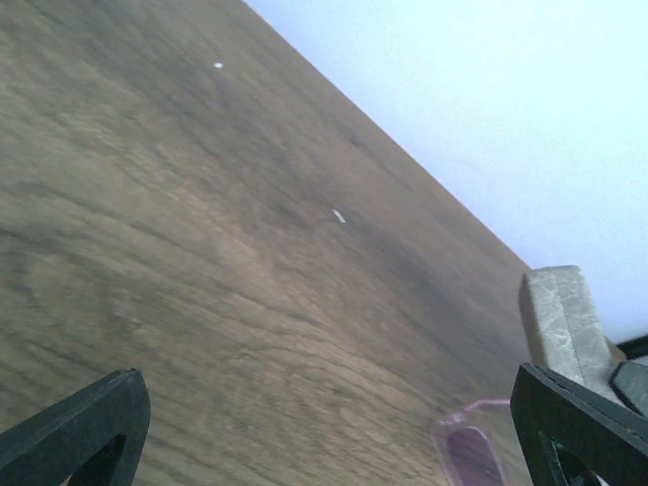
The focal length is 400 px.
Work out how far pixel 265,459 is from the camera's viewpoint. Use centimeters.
21.1cm
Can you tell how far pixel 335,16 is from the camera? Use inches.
19.7in
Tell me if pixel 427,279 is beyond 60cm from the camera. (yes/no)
no
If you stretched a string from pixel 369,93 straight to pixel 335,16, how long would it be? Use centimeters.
10.8cm
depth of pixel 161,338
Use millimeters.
207mm
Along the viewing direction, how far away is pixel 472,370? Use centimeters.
39.3cm
